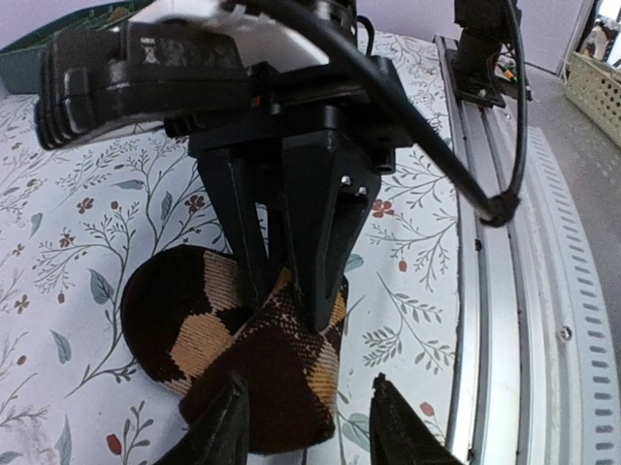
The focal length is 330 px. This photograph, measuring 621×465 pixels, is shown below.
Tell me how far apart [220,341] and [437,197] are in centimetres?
18.6

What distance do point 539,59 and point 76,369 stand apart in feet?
2.706

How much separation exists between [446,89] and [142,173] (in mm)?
366

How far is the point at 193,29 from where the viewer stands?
6.5cm

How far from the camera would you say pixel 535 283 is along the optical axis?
7.37 inches

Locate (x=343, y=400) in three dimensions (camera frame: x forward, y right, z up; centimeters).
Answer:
(14.4, 1.7, -8.3)

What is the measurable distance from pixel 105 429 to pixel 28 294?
0.372 feet

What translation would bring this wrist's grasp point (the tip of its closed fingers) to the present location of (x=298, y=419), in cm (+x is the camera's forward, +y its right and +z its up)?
(0.9, -0.4, -1.5)

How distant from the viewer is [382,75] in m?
0.052

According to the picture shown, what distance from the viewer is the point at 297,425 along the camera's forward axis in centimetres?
10.2

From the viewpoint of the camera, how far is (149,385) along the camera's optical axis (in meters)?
0.142

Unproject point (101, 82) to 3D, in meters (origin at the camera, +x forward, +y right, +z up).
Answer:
(0.049, -0.038, 0.027)

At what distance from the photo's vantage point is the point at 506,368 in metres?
0.151

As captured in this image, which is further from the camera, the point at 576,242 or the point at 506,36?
the point at 506,36

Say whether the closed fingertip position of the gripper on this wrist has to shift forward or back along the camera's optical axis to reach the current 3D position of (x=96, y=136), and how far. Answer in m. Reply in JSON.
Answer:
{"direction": "back", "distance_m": 0.036}

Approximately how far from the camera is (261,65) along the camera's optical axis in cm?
11.3

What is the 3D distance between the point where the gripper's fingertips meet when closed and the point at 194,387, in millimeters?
44

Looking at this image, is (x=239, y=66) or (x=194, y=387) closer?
(x=239, y=66)

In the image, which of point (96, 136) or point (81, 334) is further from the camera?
point (81, 334)

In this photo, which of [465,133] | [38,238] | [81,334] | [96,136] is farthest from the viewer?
[465,133]

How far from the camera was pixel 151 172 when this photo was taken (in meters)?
0.246

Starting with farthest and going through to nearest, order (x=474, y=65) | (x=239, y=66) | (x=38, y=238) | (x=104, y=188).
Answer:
(x=474, y=65) > (x=104, y=188) > (x=38, y=238) > (x=239, y=66)

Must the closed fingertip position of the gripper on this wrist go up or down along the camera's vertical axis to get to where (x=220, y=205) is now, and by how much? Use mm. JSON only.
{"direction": "up", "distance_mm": 61}

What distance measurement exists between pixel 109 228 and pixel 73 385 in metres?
0.113

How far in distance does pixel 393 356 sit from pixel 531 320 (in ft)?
0.317

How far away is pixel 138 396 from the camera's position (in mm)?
137

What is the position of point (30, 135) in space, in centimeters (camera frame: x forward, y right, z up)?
(29.6, -33.9, 11.4)
